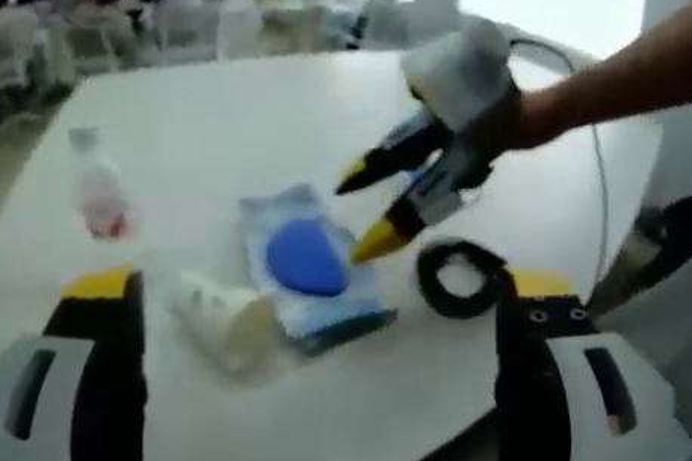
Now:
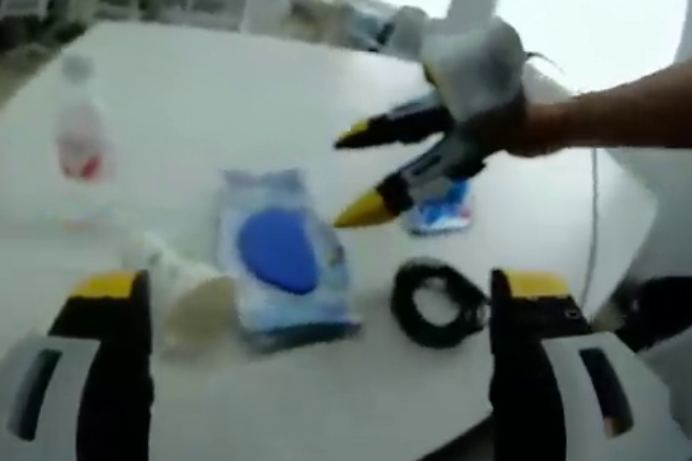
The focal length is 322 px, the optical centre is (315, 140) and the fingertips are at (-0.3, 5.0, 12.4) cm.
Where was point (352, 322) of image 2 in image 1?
[386, 310]
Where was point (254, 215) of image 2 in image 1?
[276, 233]
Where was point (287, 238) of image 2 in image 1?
[311, 246]
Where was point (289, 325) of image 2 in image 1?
[330, 325]
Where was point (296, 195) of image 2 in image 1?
[310, 207]
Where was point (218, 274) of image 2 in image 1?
[255, 294]
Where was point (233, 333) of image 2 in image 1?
[281, 343]
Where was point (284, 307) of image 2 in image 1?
[322, 310]
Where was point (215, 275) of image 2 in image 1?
[253, 296]
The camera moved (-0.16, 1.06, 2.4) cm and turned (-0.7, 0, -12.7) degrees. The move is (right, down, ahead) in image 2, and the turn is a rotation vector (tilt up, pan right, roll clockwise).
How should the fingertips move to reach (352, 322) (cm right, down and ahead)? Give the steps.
Same point in image 1: (386, 310)
Lens distortion: too large to triangulate
Depth ≈ 25.8 cm
Right of the camera ≈ 3.4 cm
Down from the camera ≈ 16.6 cm
From the fingertips = (right, down, depth) - fingertips = (3.4, 16.6, 25.8) - (-0.3, 5.0, 12.4) = (3.7, 11.6, 13.4) cm
Would closing now pinch that exact spot? no
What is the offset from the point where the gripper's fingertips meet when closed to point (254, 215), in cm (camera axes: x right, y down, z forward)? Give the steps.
Same point in image 1: (276, 233)
Lens distortion: small
Corrected for the turn = (276, 233) rotated by (0.7, 0, 12.7) degrees = (257, 218)
Disparity in x = 257 - 254 = 3 px, too small to triangulate
Depth ≈ 33.3 cm
Right of the camera ≈ -6.5 cm
Down from the camera ≈ 8.0 cm
From the fingertips = (right, down, depth) - fingertips = (-6.5, 8.0, 33.3) - (-0.3, 5.0, 12.4) = (-6.2, 3.0, 20.9) cm
Would closing now pinch that exact spot? no
